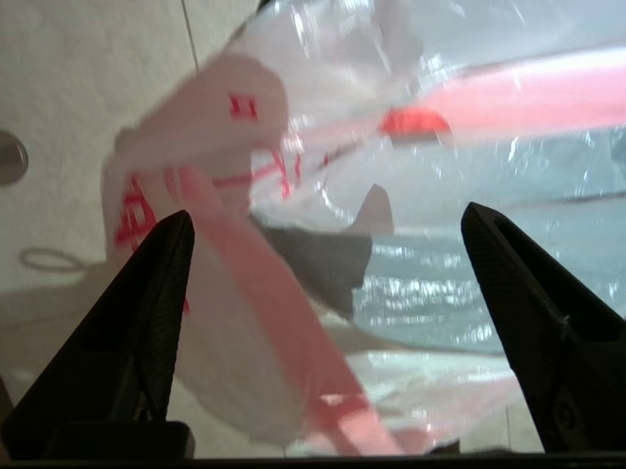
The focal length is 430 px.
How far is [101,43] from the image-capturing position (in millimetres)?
444

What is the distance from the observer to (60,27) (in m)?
0.434

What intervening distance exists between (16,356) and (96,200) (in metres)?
0.207

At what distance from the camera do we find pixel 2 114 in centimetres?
43.5

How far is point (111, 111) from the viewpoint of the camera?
1.492 feet

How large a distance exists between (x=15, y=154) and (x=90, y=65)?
5.00 inches

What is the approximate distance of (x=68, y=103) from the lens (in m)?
0.446

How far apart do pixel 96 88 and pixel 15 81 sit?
82 mm

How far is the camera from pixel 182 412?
55.1 centimetres

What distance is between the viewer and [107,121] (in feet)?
1.493

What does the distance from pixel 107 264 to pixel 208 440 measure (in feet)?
0.863

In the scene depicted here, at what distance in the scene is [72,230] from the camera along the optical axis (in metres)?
0.463

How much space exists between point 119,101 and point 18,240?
0.192 m

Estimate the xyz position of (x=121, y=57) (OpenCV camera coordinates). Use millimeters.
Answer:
(-209, -193, 449)

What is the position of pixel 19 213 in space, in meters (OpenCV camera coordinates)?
(-0.327, -0.023, 0.451)

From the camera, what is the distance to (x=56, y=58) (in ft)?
1.435

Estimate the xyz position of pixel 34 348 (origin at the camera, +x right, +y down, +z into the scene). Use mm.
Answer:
(-326, 133, 473)

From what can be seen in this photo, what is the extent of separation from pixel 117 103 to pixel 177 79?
0.229ft
